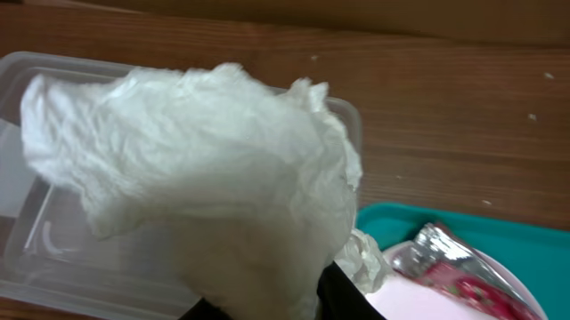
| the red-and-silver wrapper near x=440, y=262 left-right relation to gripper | right |
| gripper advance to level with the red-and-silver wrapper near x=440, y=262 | 13.6 cm |
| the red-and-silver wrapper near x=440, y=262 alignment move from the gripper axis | 15.0 cm to the right, 13.9 cm down |
